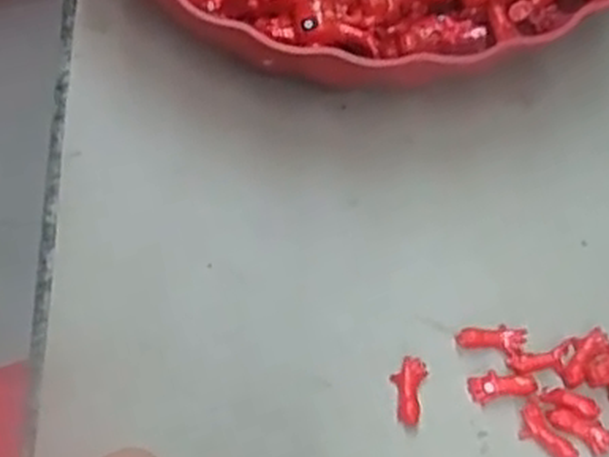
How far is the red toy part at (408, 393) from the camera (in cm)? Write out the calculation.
Opposite edges: (416, 357), (404, 428)
Real span ≈ 2.5 cm
Apparent span = √((416 - 404)² + (428 - 357)²) = 72 px
Focal length ≈ 900 px
Depth = focal length × real span / apparent span = 900 × 2.5 / 72 = 31.2 cm
